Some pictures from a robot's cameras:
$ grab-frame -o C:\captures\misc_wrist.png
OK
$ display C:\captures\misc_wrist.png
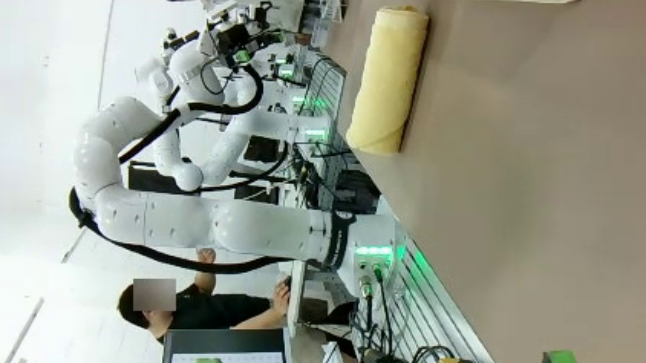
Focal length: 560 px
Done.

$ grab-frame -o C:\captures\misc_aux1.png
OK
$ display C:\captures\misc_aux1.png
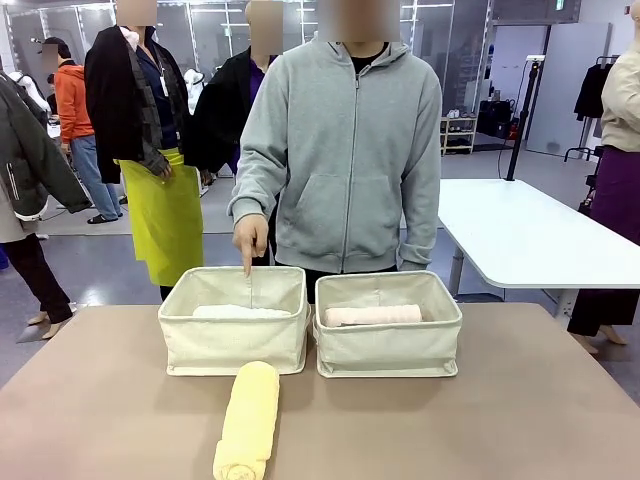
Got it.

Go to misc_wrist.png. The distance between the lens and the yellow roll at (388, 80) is 77 cm.
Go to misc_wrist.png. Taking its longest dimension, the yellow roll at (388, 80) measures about 22 cm.
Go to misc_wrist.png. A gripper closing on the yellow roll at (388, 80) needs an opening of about 8 cm.
